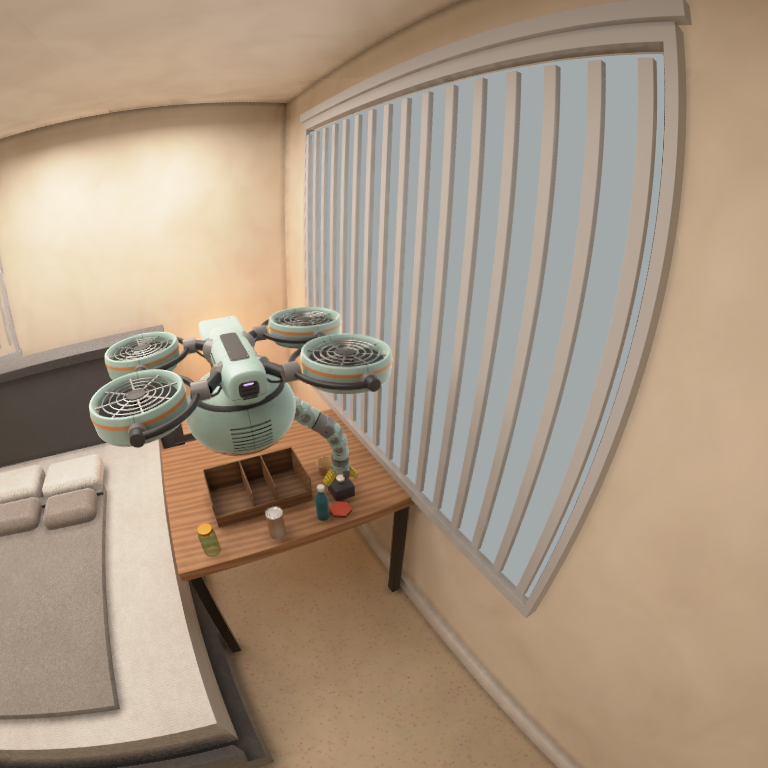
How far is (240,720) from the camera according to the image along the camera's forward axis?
3.688ft

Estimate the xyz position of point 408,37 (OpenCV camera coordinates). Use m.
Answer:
(0.092, -1.300, 1.058)

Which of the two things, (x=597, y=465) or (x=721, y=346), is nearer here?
(x=721, y=346)

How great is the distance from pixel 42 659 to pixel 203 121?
121.63 inches

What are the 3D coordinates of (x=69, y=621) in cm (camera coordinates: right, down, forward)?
(-134.6, 101.7, 106.3)

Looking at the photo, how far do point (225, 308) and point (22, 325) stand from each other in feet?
5.145

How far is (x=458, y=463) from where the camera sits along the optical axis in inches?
52.32

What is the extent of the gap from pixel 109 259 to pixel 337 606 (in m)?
2.595

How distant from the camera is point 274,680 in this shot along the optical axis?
57.55 inches

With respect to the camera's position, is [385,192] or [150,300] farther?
[150,300]

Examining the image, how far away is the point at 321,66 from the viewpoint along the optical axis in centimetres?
150.9

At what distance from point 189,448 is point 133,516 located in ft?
1.730

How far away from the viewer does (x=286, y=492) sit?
5.345 ft

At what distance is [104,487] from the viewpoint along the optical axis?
1832mm

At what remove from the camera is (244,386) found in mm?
863

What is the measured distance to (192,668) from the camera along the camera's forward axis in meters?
1.084

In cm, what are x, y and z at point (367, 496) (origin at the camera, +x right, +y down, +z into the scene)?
(-7.1, 48.7, 164.3)

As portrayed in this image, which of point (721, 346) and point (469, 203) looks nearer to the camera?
point (721, 346)

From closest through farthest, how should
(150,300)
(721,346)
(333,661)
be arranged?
1. (721,346)
2. (333,661)
3. (150,300)

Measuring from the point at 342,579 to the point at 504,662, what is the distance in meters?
1.059

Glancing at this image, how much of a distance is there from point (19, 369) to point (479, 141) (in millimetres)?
2766

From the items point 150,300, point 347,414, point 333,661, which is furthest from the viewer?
point 150,300

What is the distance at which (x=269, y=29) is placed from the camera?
102.1cm
